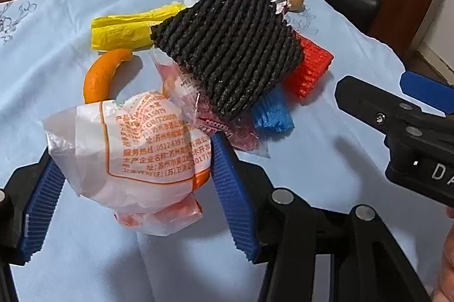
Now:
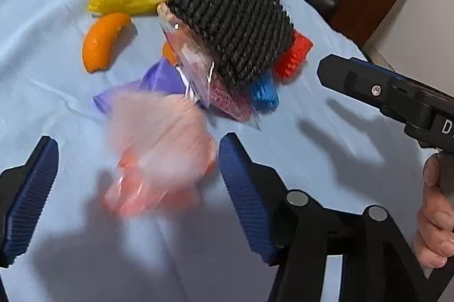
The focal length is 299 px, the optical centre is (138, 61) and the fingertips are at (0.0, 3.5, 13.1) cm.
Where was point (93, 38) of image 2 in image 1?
[92, 77]
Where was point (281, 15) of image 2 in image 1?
[284, 32]
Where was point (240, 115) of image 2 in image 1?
[243, 144]
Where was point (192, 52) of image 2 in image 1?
[181, 85]
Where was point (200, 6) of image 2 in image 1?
[182, 36]
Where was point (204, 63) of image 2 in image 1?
[193, 94]
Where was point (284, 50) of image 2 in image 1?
[288, 70]
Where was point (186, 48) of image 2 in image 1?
[179, 80]
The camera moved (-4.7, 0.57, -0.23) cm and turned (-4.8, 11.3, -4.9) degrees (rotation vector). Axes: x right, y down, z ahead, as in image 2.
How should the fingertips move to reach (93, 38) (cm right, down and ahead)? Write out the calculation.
In image 1: (92, 77)
Lens distortion: small
Corrected for the turn = (92, 77) rotated by (4.8, -11.3, 4.9) degrees = (29, 45)
Disparity in x = 29 − 93 = -64 px
Pixels from centre = 29 − 138 = -109 px
Depth = (focal length × move right − pixels from centre × move ahead) / disparity = (299 × (-4.7) − (-109) × (-0.23)) / (-64) = (-1405.3 − 25.07) / (-64) = -1430.37 / (-64) = 22.3 cm
Right of the camera = (x − centre x) × depth / focal length = (93 − 138) × 22.3 / 299 = -3.4 cm
Down from the camera = (y − centre y) × depth / focal length = (38 − 61) × 22.3 / 299 = -1.7 cm
From the fingertips = (right, down, depth) − fingertips = (-3.4, -1.7, 22.3) − (0.0, 3.5, 13.1) = (-3.4, -5.2, 9.2) cm
Between the fingers? no
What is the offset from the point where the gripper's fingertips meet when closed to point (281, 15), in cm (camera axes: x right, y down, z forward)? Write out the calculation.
In image 1: (284, 32)
Lens distortion: large, but it has little effect on this depth
Corrected for the turn = (284, 32) rotated by (4.8, -11.3, 4.9) degrees = (220, 19)
Disparity in x = 220 − 281 = -61 px
Pixels from centre = 220 − 138 = 82 px
Depth = (focal length × move right − pixels from centre × move ahead) / disparity = (299 × (-4.7) − 82 × (-0.23)) / (-61) = (-1405.3 − (-18.86)) / (-61) = -1386.44 / (-61) = 22.7 cm
Right of the camera ≈ 11.8 cm
Down from the camera ≈ -3.9 cm
From the fingertips = (right, down, depth) − fingertips = (11.8, -3.9, 22.7) − (0.0, 3.5, 13.1) = (11.8, -7.4, 9.6) cm
Between the fingers? no
